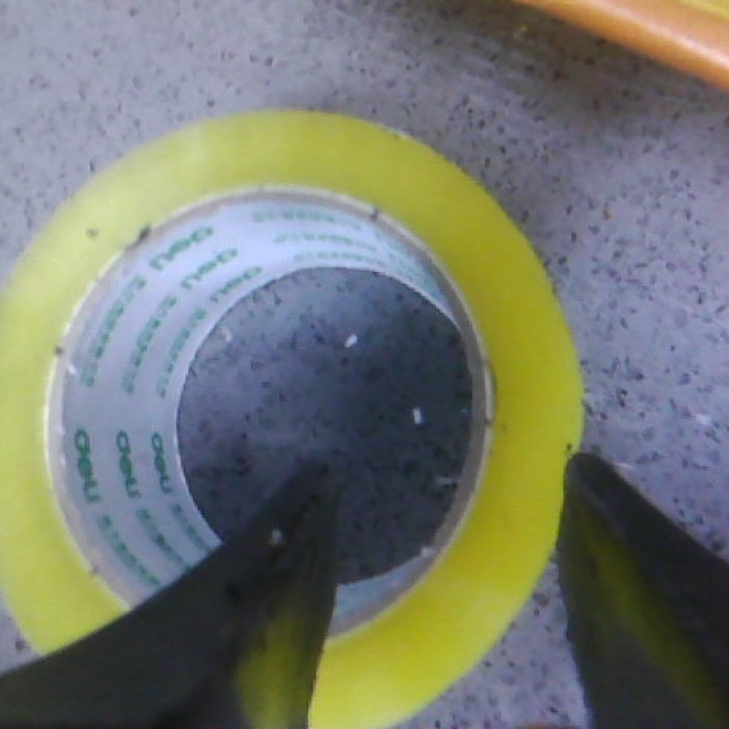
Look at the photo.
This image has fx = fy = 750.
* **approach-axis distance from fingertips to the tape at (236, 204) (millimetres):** 42
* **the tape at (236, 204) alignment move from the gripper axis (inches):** 1.5 left, 1.8 up
